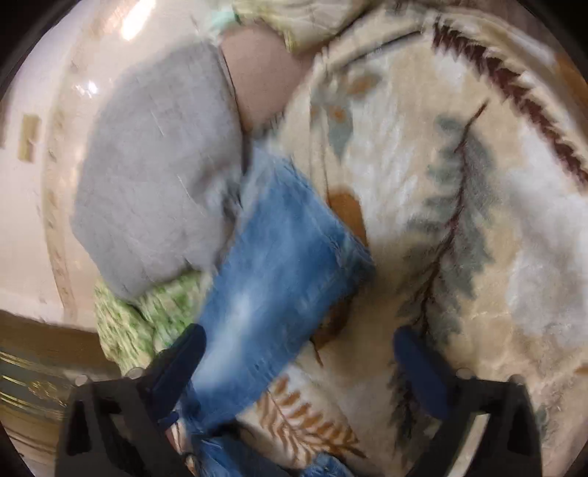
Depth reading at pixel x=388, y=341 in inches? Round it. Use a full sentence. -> The camera is separated from pixel x=388, y=341 by 5 in.
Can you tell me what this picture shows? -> A gripper's two dark fingers reach toward a piece of blue denim on a bed with leaf-patterned bedding and several pillows.
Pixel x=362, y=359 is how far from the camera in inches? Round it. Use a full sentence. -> As far as I can tell, pixel x=362, y=359 is 6 in from the camera.
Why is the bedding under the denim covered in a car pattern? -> It isn't; the pattern is leaves.
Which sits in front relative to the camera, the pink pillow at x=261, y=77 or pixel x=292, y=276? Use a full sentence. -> Between the pink pillow at x=261, y=77 and pixel x=292, y=276, the lens is nearest to pixel x=292, y=276.
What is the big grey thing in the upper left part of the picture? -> A grey pillow or cushion.
